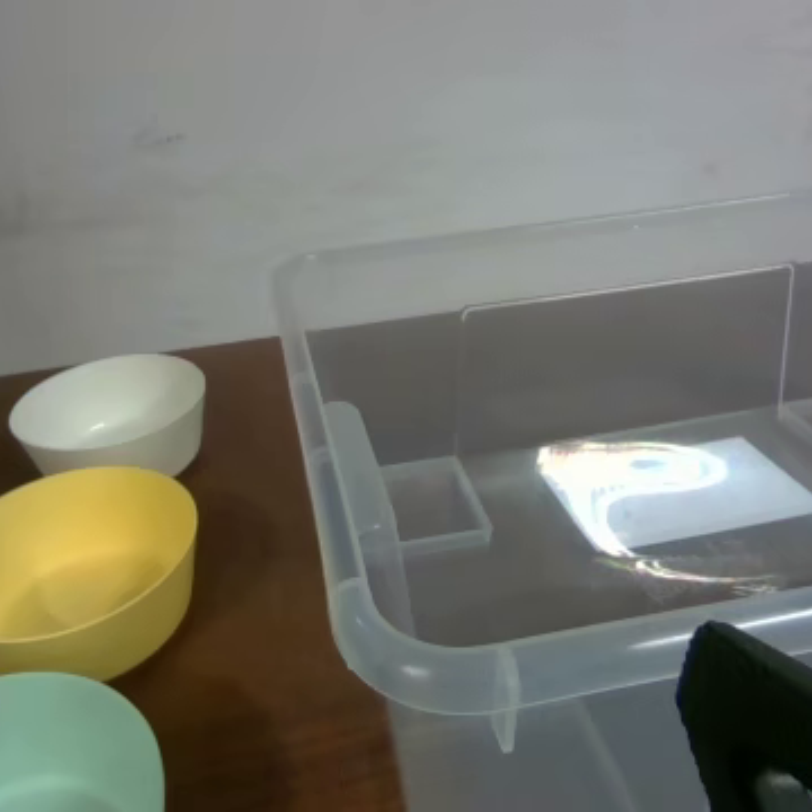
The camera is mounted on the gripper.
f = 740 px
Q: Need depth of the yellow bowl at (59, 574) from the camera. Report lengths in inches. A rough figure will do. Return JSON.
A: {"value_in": 15}
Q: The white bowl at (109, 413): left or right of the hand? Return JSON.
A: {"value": "left"}
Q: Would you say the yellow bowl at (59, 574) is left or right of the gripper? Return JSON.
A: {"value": "left"}
